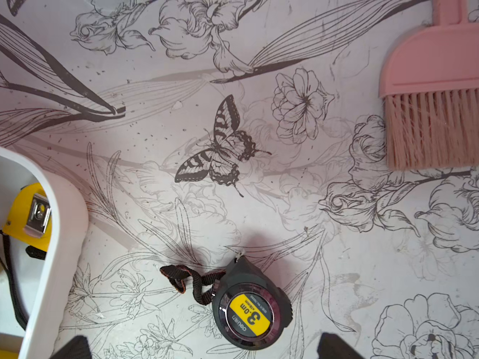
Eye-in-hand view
Query: Measure how far the strap at (175, 273) is from the gripper's fingertips. Spell it out.
Result: Five inches.
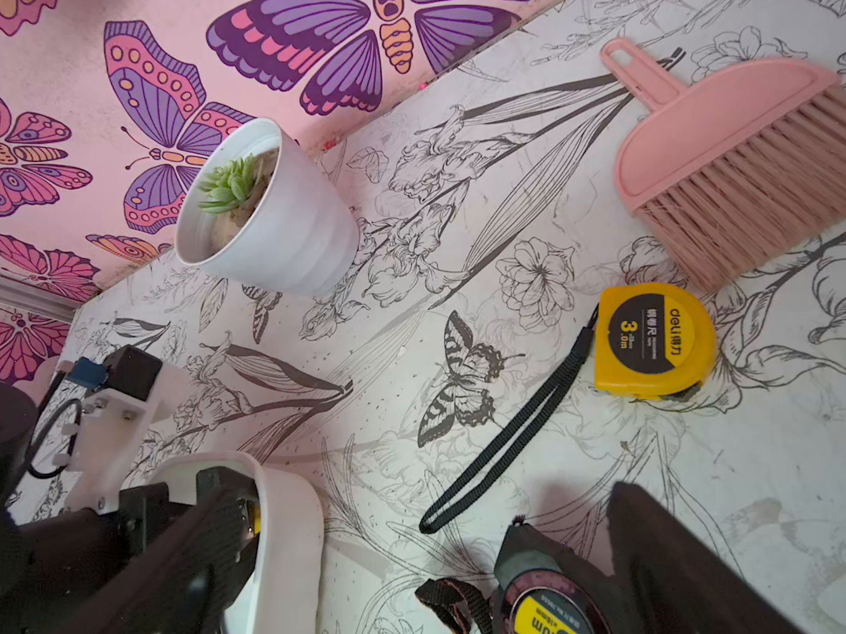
Query: Measure how far the round white plant pot at (291, 254) is from the gripper's fingertips. Spell it out.
Result: Ten inches.
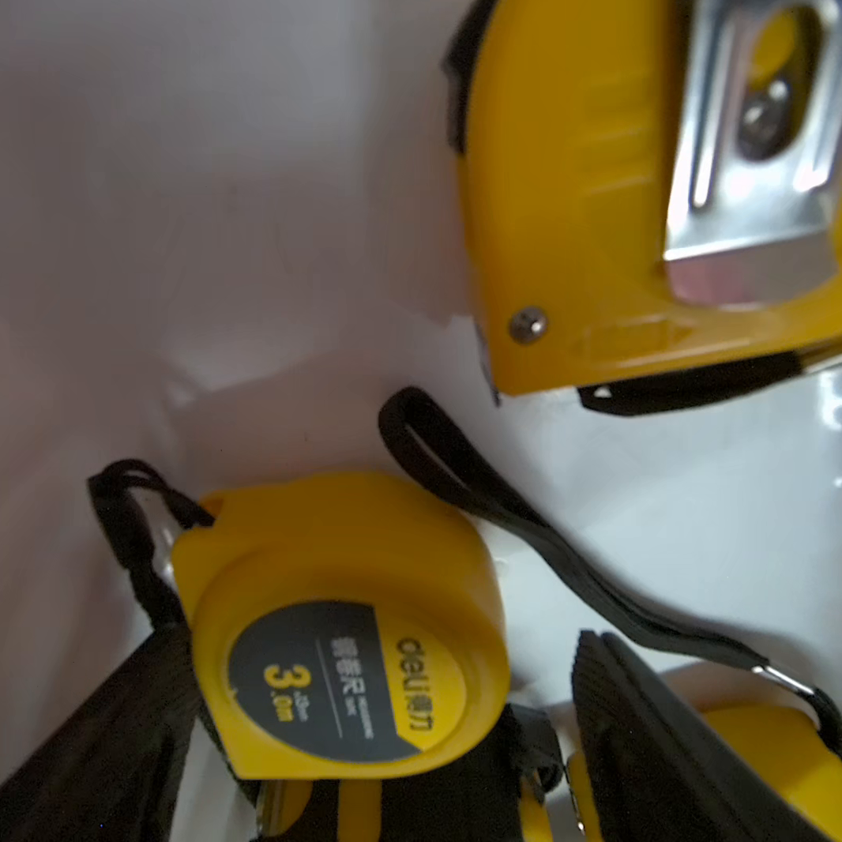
Query: Measure how far the yellow case at (574, 103) is from the gripper's fingertips. Spell it out.
Result: Three inches.
